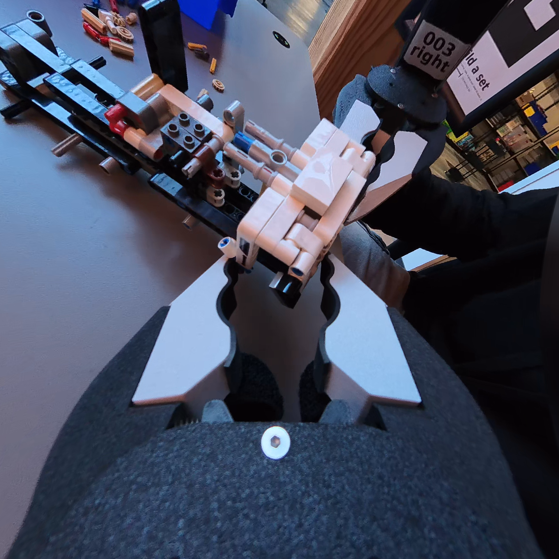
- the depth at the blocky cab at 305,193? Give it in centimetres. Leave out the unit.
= 9.2
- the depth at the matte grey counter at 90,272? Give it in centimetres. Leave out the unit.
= 12.4
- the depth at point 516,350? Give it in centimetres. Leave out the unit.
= 28.2
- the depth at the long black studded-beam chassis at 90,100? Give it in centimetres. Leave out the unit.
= 12.7
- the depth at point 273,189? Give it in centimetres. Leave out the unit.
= 9.6
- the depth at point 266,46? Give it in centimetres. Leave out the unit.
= 35.4
